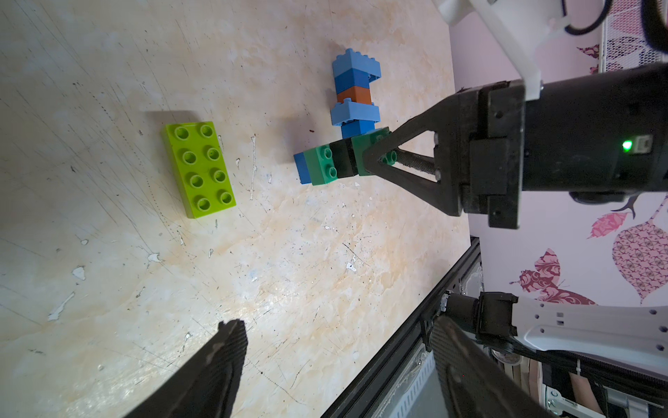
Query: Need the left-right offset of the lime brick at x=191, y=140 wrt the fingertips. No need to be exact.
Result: Probably 10 centimetres left.
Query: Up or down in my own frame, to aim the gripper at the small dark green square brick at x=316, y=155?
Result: You'd move up.
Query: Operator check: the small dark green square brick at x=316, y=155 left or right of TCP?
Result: left
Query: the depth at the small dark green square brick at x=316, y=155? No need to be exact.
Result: 20 centimetres from the camera.
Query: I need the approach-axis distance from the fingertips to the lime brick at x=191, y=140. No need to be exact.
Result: 10 centimetres along the approach axis.
